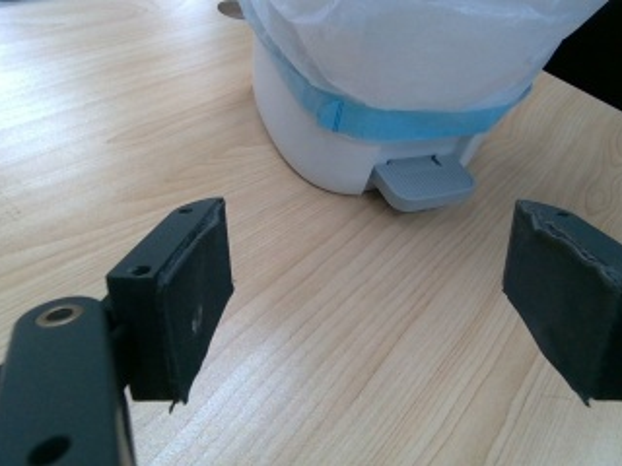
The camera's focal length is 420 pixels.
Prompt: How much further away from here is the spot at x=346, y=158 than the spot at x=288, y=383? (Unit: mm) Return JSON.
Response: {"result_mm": 67}

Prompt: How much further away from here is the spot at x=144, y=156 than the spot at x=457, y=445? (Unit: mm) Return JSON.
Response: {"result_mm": 100}

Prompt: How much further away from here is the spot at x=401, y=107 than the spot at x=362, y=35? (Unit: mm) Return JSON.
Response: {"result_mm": 41}

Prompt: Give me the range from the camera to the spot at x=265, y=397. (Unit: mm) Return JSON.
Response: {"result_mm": 204}

